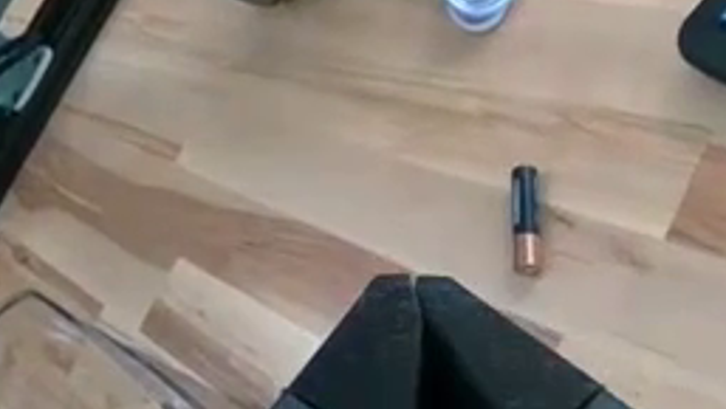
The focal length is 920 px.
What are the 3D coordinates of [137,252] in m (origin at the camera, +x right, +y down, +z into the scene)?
(-0.127, 0.027, 0.516)

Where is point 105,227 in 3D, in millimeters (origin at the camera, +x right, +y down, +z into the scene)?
(-154, 13, 546)

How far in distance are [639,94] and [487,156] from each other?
0.223 feet

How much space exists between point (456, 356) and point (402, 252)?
31.3 centimetres

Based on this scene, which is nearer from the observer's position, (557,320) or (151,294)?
(557,320)

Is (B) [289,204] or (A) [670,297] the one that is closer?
(A) [670,297]

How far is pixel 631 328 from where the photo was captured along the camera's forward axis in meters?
0.320

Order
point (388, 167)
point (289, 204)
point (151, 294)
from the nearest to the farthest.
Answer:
point (388, 167) < point (289, 204) < point (151, 294)

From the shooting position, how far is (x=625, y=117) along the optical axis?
355 mm

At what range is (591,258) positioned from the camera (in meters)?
0.340

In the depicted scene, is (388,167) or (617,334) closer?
(617,334)

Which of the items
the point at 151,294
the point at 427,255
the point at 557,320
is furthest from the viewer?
the point at 151,294

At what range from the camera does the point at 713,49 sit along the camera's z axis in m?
0.321

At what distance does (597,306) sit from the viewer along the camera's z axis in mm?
331

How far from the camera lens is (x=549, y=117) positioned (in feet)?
1.239

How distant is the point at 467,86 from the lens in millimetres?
412

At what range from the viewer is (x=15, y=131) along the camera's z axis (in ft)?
2.096

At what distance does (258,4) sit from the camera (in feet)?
1.736

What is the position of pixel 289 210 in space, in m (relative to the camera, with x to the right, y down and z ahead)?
(-0.036, 0.002, 0.451)

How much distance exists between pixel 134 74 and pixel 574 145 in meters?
0.341

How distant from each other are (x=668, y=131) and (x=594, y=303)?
0.069 m

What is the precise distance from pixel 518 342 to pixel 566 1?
1.097 ft

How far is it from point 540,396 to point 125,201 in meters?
0.495
